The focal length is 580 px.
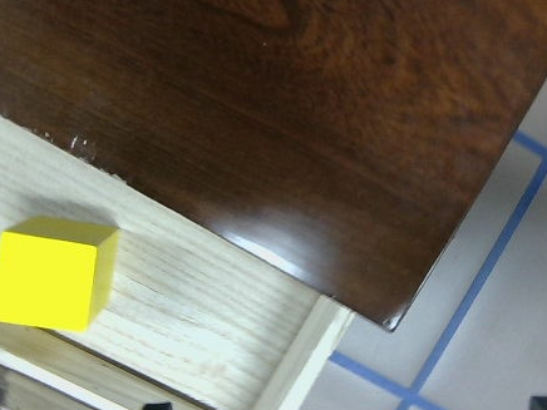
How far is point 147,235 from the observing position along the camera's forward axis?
0.372 meters

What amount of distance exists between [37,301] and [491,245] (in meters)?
0.360

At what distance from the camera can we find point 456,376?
20.22 inches

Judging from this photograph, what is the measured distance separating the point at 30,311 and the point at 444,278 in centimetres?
33.0

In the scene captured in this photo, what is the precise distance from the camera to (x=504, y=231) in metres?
0.491

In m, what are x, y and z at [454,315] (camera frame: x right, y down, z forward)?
(0.159, 0.097, 0.503)

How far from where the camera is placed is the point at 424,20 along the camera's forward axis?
24.8 centimetres

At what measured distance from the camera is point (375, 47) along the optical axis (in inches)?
9.78

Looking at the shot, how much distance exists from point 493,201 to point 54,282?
1.158 ft

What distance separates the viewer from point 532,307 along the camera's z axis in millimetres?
507

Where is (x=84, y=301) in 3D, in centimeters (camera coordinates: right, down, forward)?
(-10.2, 5.2, 32.0)

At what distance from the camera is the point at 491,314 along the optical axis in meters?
0.506

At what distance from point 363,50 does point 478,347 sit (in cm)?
35.7

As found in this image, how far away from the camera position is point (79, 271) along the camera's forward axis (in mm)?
317

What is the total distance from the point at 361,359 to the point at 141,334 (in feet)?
0.695

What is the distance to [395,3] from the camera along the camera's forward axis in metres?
0.246

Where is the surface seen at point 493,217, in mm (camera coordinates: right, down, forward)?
(189, 11, 490)

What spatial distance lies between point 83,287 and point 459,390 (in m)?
0.356
